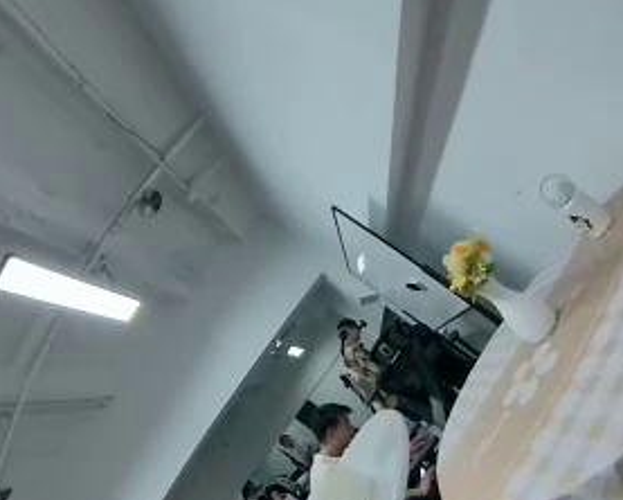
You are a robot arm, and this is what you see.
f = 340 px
How far away from the viewer does point x=183, y=476 sit? Answer in feet. A rough figure will do. 12 feet
How far away from the viewer does point x=464, y=64 sit? Answer in feet. A rough figure will do. 3 feet
How far away from the viewer does point x=113, y=217 sit? Answer in feet. A rough figure will do. 9 feet
How far away from the viewer does point x=318, y=86 sit? Answer in feet. A rough figure will do. 4 feet
How far away from the viewer does point x=606, y=82 sit? Answer in feet. A rough figure will do. 2 feet
How far away from the viewer does point x=390, y=372 sit? Answer in feet. A rough figure will do. 7 feet
Along the viewing direction, how far away is point x=313, y=134? Answer in feet. A rough figure will do. 6 feet
